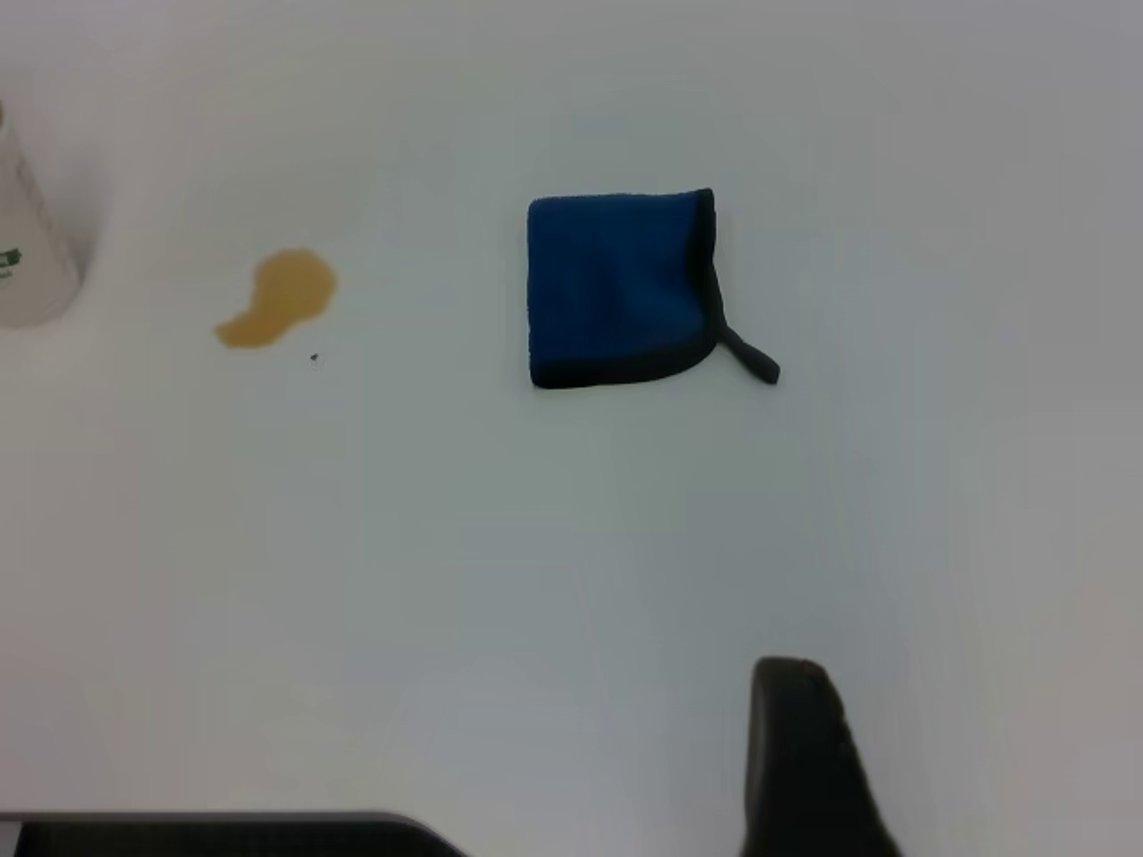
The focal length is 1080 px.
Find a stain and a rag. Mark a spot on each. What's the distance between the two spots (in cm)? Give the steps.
Stain: pixel (283, 297), depth ≈ 61.9 cm
Rag: pixel (617, 290), depth ≈ 59.5 cm
Offset across the image ≈ 18.9 cm
Depth offset = 61.9 − 59.5 = 2.4 cm
Distance = √(offset across the image² + depth offset²) = √(18.9² + 2.4²) = 19.1 cm
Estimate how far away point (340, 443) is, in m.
0.566
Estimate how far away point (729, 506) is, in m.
0.532
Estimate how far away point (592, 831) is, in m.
0.458
